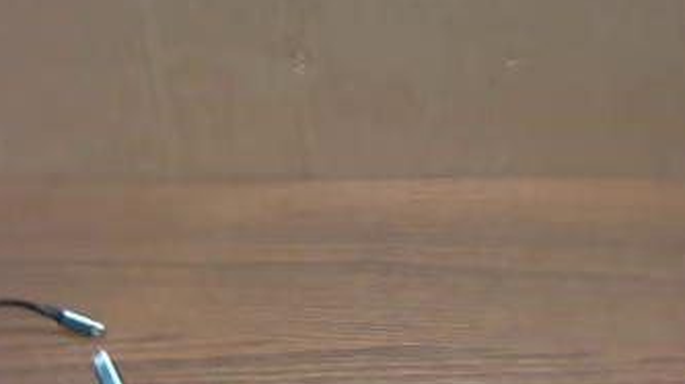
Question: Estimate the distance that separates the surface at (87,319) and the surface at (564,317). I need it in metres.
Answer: About 0.314 metres apart.

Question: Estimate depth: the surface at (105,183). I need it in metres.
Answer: Somewhere near 0.702 metres.

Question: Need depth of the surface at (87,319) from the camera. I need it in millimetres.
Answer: Roughly 454 millimetres from the viewpoint.

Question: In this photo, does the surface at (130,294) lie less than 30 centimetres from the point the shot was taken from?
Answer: no

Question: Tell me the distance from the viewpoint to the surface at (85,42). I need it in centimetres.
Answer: I'd estimate 65.6 centimetres.

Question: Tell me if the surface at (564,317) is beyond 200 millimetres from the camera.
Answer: yes

